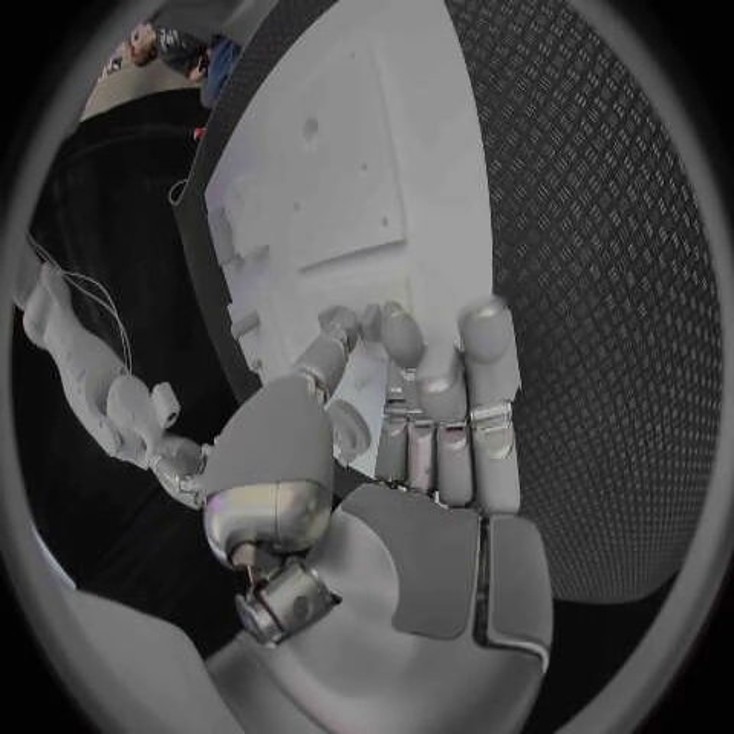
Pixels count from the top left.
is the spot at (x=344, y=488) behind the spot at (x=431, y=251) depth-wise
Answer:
yes
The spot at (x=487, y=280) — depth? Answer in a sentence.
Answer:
The scene depth at the spot at (x=487, y=280) is 10.3 cm.
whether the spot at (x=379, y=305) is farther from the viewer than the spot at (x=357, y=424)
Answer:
no
